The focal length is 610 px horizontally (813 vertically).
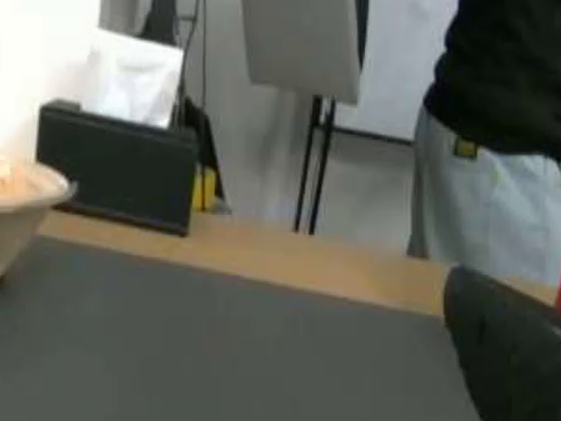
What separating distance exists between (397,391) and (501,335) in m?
0.381

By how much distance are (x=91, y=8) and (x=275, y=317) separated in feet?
1.561

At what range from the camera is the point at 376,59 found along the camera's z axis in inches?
116.06

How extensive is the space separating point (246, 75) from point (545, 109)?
190.3 cm

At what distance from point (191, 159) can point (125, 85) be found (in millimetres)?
128

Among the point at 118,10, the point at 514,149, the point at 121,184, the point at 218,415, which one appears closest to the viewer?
the point at 218,415

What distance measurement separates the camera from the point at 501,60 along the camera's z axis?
138.9cm

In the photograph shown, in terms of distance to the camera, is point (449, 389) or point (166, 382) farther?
point (449, 389)

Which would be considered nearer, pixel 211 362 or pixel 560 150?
pixel 211 362

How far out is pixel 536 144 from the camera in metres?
1.379

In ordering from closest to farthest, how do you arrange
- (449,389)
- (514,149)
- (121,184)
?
1. (449,389)
2. (121,184)
3. (514,149)

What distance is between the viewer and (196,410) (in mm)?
379

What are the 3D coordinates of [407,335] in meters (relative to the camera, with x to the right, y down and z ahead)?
(0.119, 0.092, 0.611)

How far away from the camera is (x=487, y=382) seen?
0.399 ft

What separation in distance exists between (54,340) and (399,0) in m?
2.695

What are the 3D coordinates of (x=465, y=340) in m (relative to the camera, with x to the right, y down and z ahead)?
(0.036, 0.020, 0.128)

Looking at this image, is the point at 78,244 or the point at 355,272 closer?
the point at 78,244

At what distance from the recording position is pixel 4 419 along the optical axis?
314 millimetres

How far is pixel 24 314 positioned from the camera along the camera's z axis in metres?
0.435

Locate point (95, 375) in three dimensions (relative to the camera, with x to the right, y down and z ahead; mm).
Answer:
(-121, 82, 383)

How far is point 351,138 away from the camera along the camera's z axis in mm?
3107

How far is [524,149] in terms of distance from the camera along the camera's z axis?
1.384 meters

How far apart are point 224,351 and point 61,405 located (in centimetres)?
15.2
